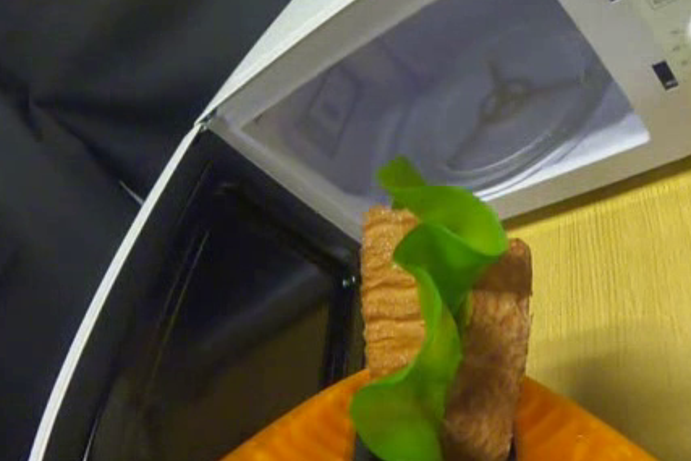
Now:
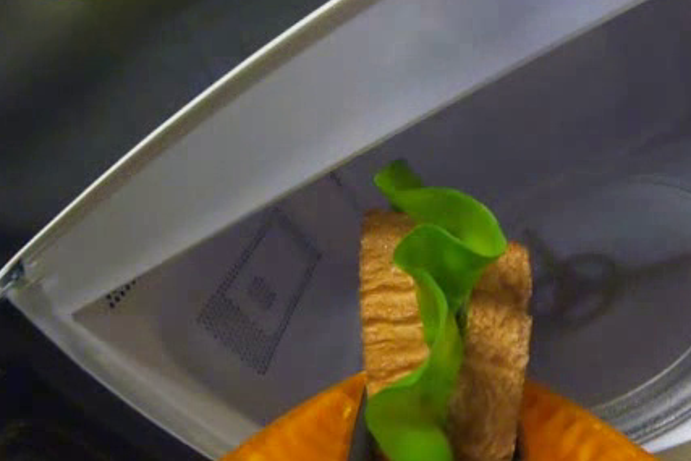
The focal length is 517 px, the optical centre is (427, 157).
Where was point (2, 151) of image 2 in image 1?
[122, 47]
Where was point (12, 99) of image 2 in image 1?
[125, 10]
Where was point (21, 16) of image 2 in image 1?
out of view
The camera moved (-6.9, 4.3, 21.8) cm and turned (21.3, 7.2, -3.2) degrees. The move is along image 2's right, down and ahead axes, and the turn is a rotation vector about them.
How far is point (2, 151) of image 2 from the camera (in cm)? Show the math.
Same point in image 1: (122, 47)
Lens distortion: too large to triangulate
Depth by eye ≈ 48.2 cm
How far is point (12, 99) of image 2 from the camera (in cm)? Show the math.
Same point in image 1: (125, 10)
Lens distortion: too large to triangulate
Depth by eye ≈ 46.4 cm
